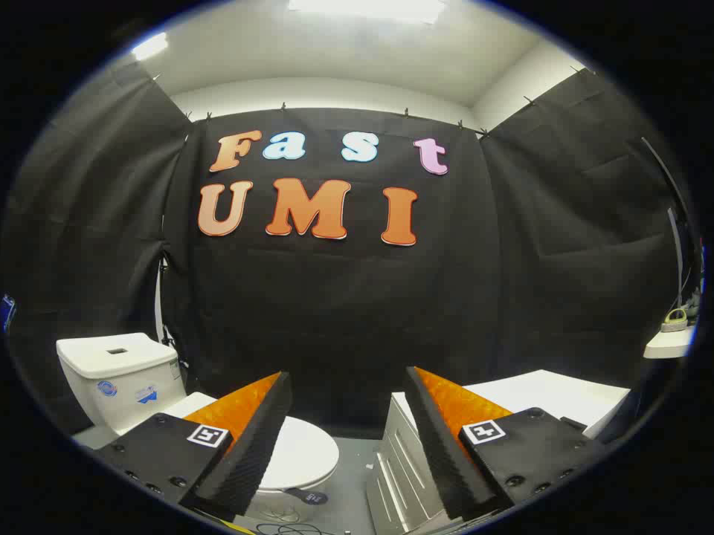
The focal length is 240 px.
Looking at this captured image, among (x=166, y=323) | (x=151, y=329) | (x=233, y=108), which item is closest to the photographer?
(x=151, y=329)

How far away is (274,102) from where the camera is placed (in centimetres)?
129.6

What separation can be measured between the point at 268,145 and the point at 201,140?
1.874 ft

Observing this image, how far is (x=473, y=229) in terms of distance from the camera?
3.780ft

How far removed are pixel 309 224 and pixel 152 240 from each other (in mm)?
938

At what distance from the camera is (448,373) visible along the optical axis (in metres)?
1.12

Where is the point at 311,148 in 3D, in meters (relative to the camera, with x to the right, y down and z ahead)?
(-0.250, -0.770, 1.200)

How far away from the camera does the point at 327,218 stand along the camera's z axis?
1146 millimetres

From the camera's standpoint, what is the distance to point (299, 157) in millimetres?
1187

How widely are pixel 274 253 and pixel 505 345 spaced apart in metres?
1.29

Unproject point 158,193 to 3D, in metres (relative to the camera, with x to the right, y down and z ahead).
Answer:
(-1.176, -0.528, 1.033)

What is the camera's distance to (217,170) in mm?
1172

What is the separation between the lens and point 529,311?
36.68 inches

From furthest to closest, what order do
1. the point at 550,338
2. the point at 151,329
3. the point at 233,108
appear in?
the point at 233,108
the point at 151,329
the point at 550,338

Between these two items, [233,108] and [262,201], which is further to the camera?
[233,108]

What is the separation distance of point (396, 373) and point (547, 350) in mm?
772

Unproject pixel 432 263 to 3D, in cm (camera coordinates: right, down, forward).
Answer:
(36.8, -2.5, 114.9)

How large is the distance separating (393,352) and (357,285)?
42.5 cm

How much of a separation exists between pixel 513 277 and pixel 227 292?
1.47m

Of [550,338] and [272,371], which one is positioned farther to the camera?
[272,371]

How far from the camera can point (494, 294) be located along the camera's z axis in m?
1.11

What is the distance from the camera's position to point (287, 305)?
3.723 ft

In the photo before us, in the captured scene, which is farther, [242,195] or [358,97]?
[358,97]
